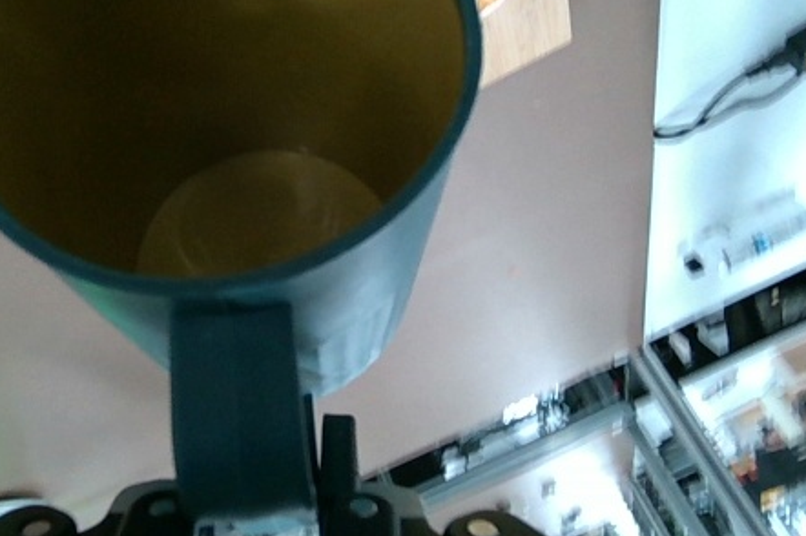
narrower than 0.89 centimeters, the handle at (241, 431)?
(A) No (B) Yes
A
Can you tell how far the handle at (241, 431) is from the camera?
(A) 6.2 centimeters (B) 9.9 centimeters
B
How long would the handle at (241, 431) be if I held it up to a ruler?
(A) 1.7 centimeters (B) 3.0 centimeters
B
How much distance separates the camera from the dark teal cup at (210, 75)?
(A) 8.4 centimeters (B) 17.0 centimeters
B
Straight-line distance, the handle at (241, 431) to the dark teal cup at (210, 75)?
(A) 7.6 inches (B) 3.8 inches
B
